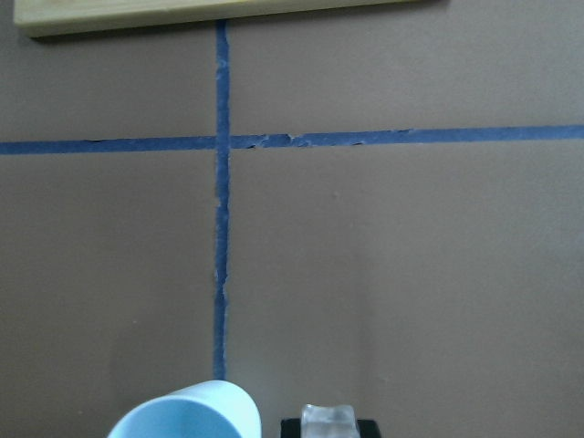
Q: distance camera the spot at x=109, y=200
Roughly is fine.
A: Approx. 31 centimeters
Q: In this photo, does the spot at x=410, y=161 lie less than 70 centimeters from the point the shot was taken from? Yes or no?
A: Yes
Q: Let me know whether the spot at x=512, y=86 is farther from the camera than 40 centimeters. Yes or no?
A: No
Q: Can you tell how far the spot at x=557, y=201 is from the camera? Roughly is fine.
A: Approx. 29 centimeters
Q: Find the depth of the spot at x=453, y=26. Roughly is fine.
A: Approx. 31 centimeters
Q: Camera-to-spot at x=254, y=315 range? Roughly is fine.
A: Approx. 29 centimeters
